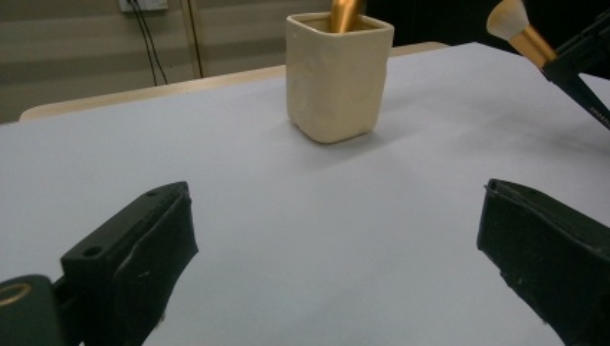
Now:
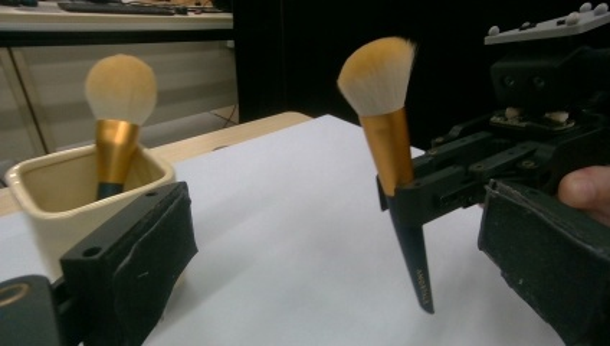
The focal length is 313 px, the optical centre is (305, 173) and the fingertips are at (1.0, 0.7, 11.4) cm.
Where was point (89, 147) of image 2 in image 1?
[323, 14]
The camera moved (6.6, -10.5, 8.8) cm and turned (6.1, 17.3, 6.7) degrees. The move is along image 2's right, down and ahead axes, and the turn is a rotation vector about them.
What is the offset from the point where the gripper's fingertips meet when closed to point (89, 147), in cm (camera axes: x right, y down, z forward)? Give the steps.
Same point in image 1: (323, 14)
Lens distortion: small
Without the rotation = (323, 14) rotated by (-6.1, -17.3, -6.7) degrees = (212, 54)
Disparity in x = 212 − 89 = 123 px
Pixels from centre = 212 − 305 = -93 px
Depth = (focal length × move right − pixels from centre × move ahead) ÷ disparity = (313 × 6.6 − (-93) × 8.8) ÷ 123 = (2065.8 − (-818.4)) ÷ 123 = 2884.2 ÷ 123 = 23.4 cm
Right of the camera ≈ -16.3 cm
Down from the camera ≈ -1.9 cm
From the fingertips = (right, down, depth) − fingertips = (-16.3, -1.9, 23.4) − (1.0, 0.7, 11.4) = (-17.3, -2.6, 12.0) cm
Between the fingers? no
